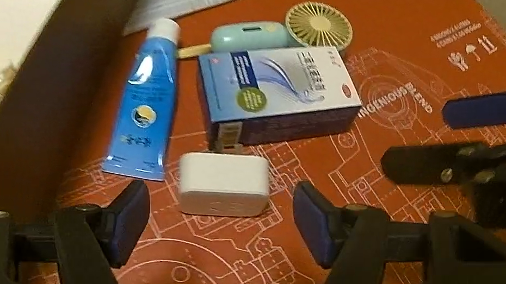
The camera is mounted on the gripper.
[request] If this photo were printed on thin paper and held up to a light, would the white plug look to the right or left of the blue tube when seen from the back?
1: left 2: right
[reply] 1
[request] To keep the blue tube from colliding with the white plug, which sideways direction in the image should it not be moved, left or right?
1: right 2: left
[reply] 1
